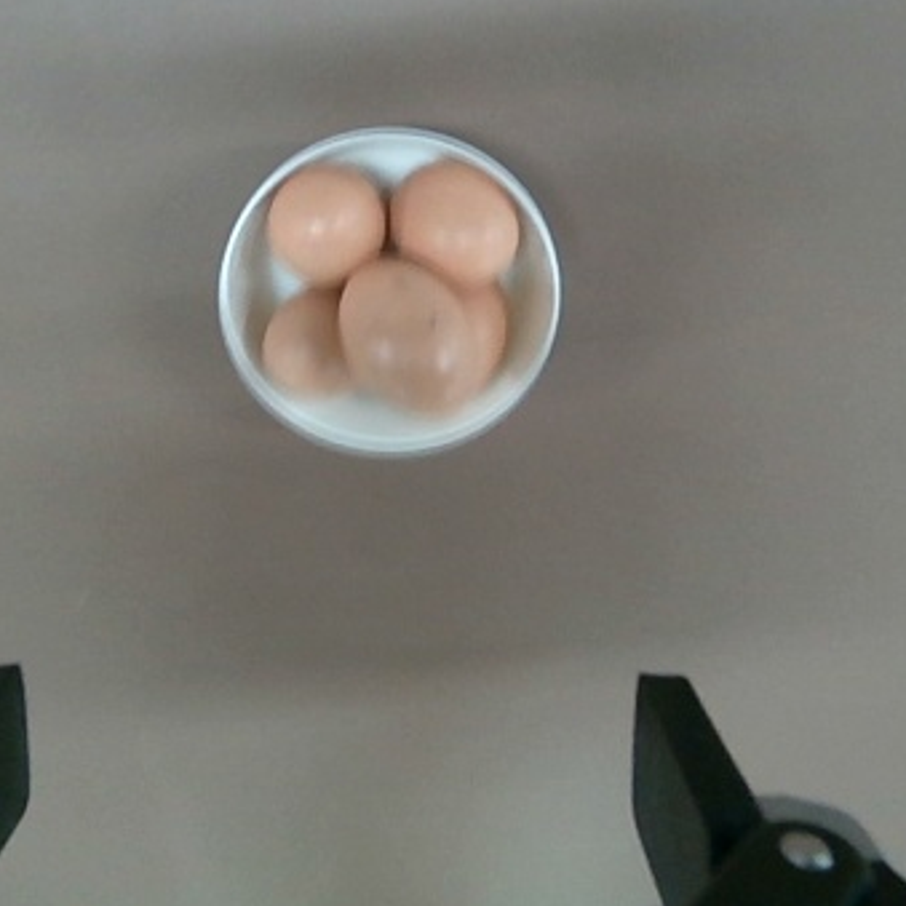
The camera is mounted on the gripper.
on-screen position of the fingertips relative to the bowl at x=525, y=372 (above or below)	below
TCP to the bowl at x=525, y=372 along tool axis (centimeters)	21
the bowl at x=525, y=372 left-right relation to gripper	right
